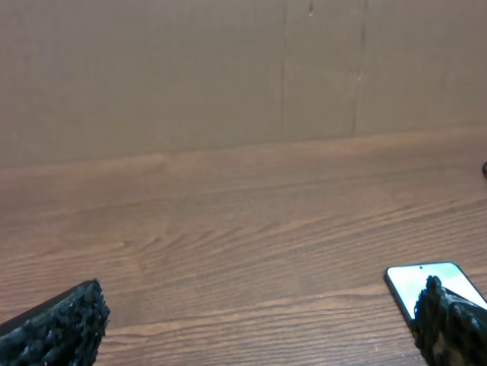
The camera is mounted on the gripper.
1. lateral offset of the phone at pixel [405, 278] from the gripper fingers? Report lengths in inches.
I need to move sideways to line up with the phone at pixel [405, 278], and the move is 5 in to the right.
2. Would a 5 in advance of the TCP along its approach vector fall short of the phone at pixel [405, 278]?
Yes
